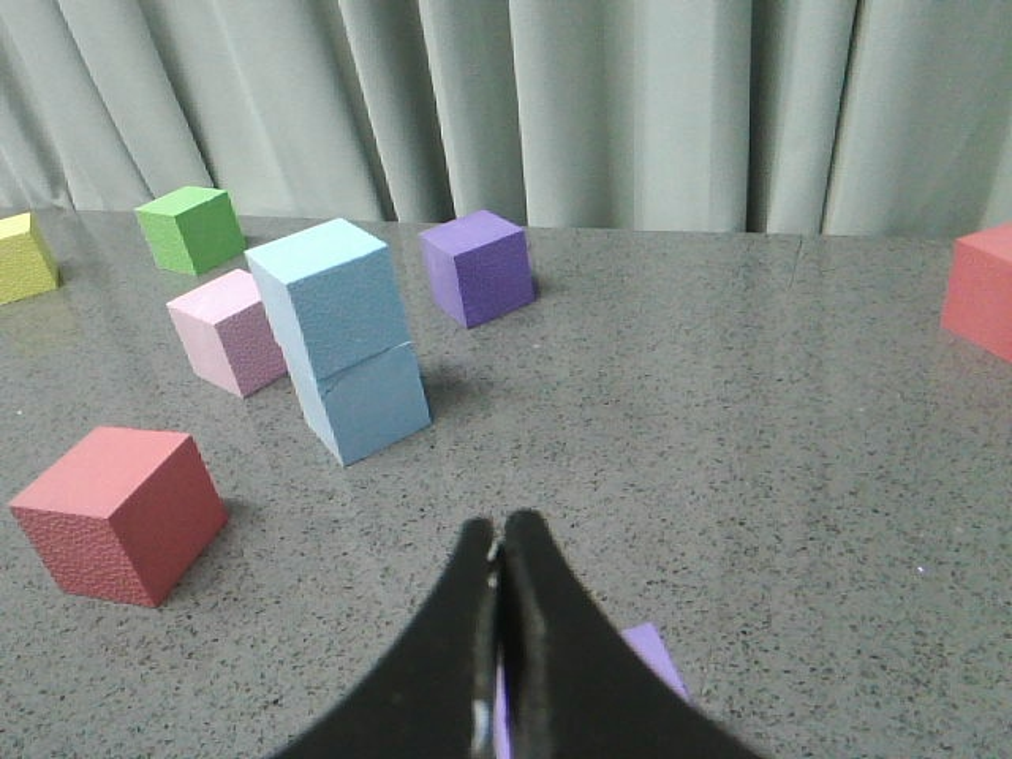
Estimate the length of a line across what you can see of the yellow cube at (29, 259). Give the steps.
Real span ≈ 7.7 cm
Edges: (29, 214), (29, 296)
Span in the image = 296 - 214 = 82 px
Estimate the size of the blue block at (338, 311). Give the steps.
Real span ≈ 8.2 cm
Edges: (308, 229), (357, 363)
Span in the image = √((357 - 308)² + (363 - 229)²) = 143 px
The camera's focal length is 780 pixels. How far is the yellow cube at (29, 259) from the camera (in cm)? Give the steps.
Distance from the camera = focal length × real span / span in the image = 780 × 7.7 / 82 = 73.2 cm
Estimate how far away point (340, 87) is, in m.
0.739
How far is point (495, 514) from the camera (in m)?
0.404
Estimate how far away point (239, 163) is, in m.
0.828
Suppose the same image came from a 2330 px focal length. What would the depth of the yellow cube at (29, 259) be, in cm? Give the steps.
Distance from the camera = focal length × real span / span in the image = 2330 × 7.7 / 82 = 218.8 cm
